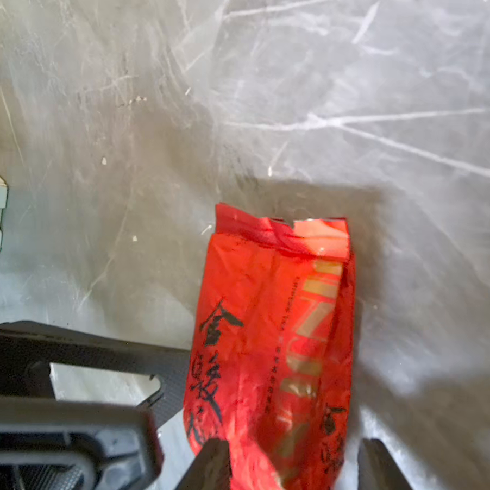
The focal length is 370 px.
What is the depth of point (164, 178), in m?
0.17
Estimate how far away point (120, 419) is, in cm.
9.0
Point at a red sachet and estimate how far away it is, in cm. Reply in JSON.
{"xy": [270, 373], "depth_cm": 11.2}
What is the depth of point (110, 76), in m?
0.20
